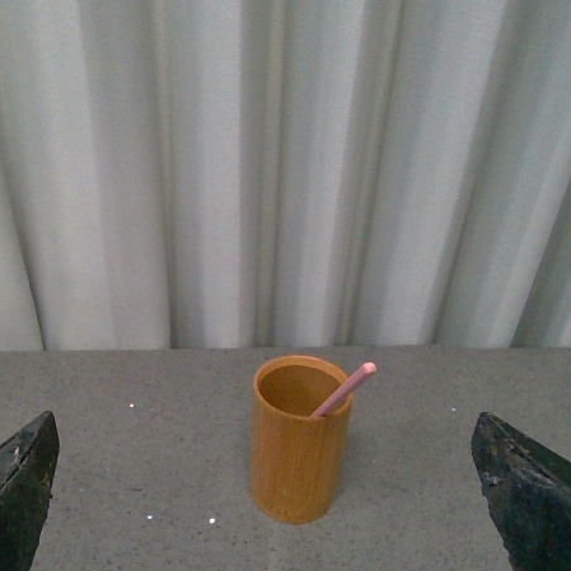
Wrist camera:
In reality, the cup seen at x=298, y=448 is 7.6 cm wide.
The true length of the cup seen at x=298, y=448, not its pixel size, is 14.7 cm.
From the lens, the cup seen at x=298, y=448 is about 39.8 cm away.
